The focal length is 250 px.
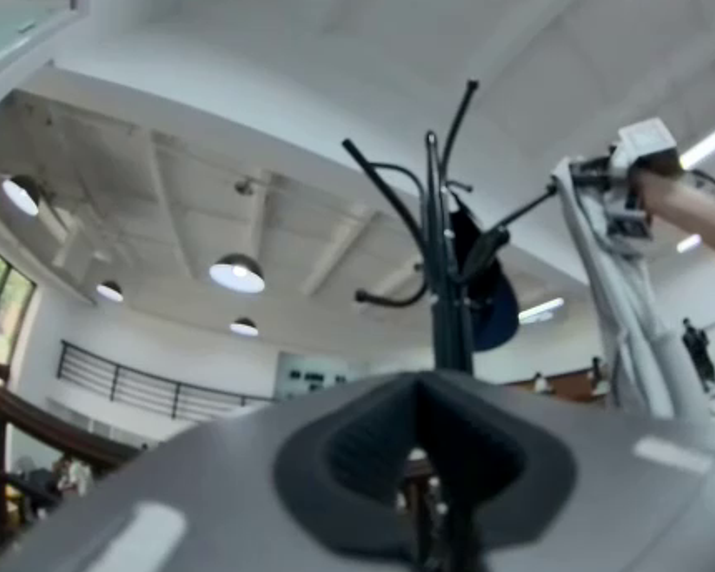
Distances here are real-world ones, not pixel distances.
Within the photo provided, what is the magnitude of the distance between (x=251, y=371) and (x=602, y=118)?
7.102m

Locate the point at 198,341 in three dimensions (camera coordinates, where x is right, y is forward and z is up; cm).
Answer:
(-329.5, 500.7, -120.1)

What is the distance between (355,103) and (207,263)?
471.1cm

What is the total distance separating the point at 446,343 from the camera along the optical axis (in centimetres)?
29.1

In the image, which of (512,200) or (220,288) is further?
(220,288)

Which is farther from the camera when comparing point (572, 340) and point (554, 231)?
point (572, 340)

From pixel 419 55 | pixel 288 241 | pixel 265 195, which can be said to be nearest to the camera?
pixel 419 55

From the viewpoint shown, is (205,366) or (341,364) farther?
(341,364)

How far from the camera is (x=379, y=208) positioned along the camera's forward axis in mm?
1284

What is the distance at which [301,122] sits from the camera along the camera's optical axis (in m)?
1.054

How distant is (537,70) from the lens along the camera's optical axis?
1419mm

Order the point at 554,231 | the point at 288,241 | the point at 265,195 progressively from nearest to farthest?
the point at 554,231, the point at 265,195, the point at 288,241

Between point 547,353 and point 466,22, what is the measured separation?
237.76 inches

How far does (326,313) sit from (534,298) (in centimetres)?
479.5

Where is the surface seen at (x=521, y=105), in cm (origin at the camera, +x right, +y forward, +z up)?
(162.3, 179.3, 184.8)

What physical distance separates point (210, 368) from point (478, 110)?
6.232m

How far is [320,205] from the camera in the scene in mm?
3181

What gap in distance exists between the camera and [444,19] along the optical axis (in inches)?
50.11

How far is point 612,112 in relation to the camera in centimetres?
139.5

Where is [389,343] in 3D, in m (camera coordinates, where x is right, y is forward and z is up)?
(0.811, 6.498, -1.505)

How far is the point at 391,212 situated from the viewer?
4.247ft

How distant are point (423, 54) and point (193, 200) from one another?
355.4 centimetres

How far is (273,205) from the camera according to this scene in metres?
3.421
